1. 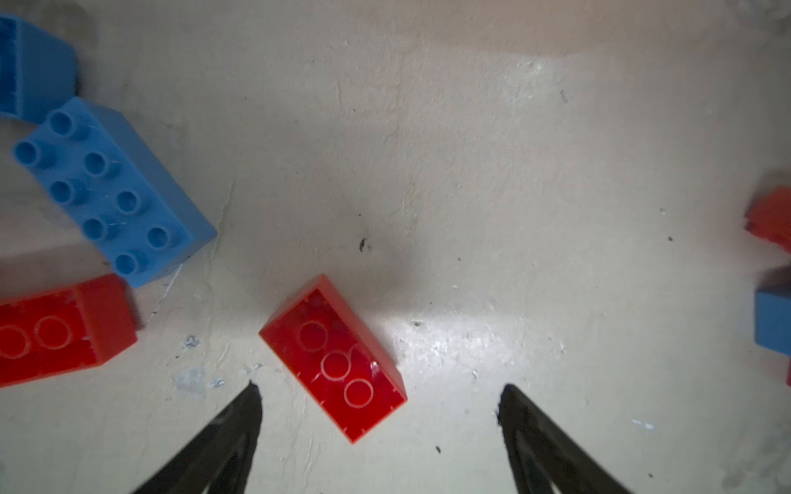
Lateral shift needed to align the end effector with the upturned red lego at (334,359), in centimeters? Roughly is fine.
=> 2 to the left
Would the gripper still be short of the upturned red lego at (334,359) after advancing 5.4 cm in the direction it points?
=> No.
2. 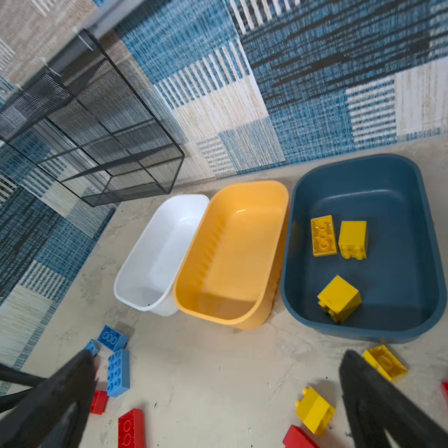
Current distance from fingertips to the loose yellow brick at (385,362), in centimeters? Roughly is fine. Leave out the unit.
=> 27
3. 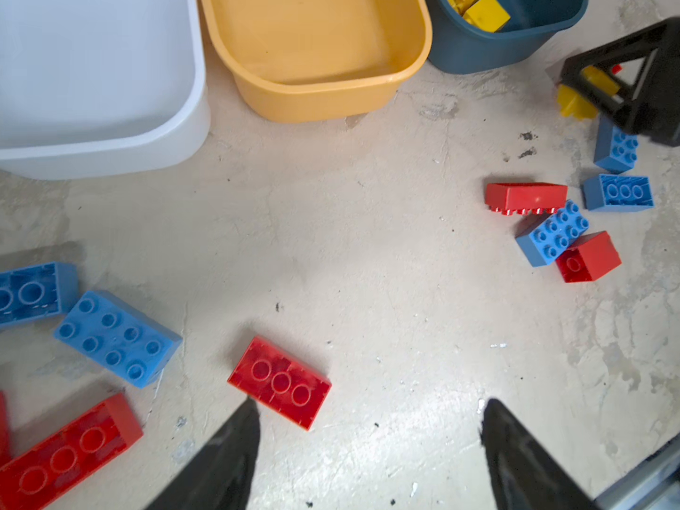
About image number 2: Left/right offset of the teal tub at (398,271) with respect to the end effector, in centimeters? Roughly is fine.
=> 24 to the right
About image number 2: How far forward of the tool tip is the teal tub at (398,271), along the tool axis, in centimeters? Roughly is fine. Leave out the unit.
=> 20
